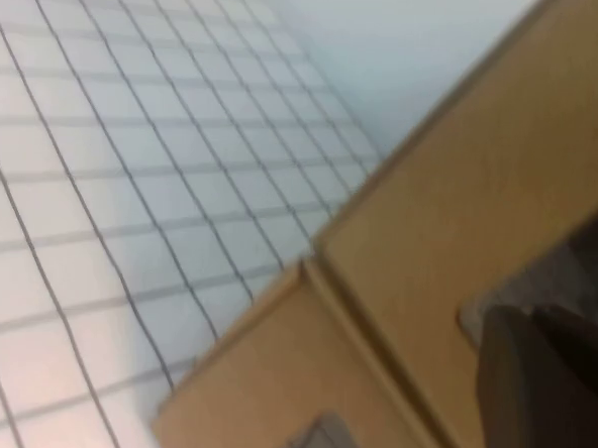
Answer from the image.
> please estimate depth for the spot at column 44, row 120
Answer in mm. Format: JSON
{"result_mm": 433}
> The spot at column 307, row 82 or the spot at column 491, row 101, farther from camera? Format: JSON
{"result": "spot at column 307, row 82"}
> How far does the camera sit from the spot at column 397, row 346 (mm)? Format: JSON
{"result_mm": 211}
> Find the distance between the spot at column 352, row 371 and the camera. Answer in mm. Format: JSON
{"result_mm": 218}
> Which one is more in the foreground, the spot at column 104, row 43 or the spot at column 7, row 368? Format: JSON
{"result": "spot at column 7, row 368"}
